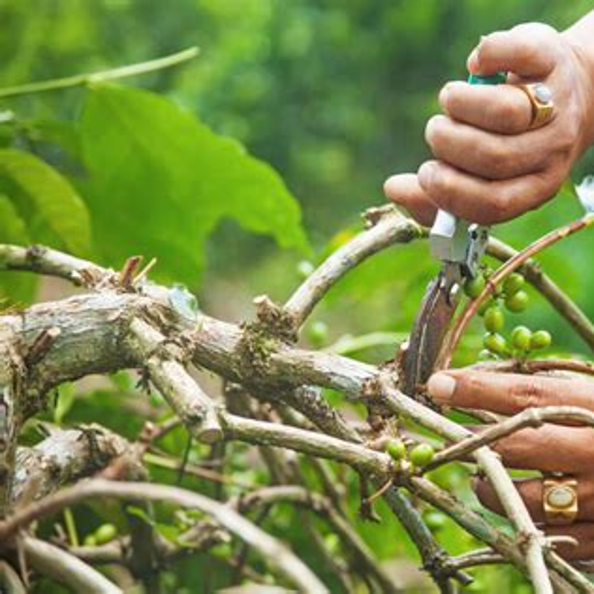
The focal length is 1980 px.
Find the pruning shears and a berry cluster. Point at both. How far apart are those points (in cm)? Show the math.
Pruning shears: at (446, 284), depth ≈ 105.8 cm
Berry cluster: at (497, 320), depth ≈ 108.4 cm
Gap in the image plane ≈ 3.4 cm
Depth gap = 108.4 - 105.8 = 2.6 cm
Total distance = √(gap in the image plane² + depth gap²) = √(3.4² + 2.6²) = 4.3 cm
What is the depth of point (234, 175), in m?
1.406
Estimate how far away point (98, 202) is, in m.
1.448
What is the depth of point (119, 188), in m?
1.449
